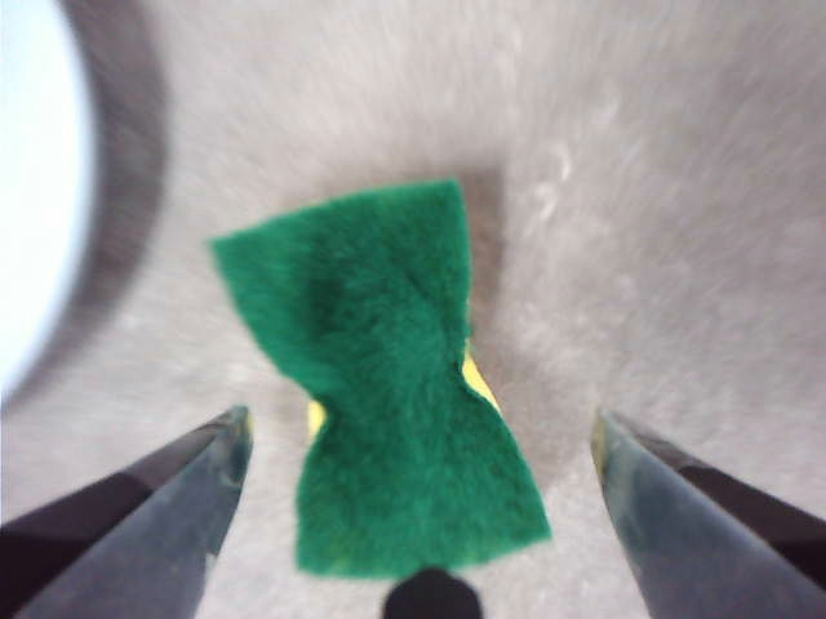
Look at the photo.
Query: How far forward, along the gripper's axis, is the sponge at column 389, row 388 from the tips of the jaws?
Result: About 0.7 in.
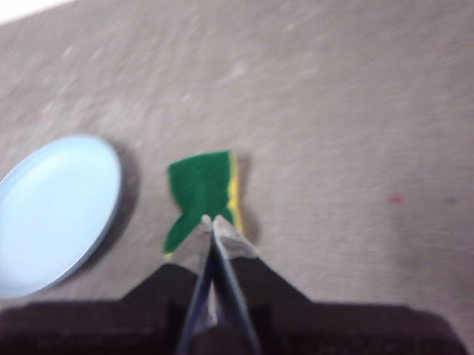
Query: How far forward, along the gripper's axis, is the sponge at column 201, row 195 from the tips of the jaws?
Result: About 7.5 in.
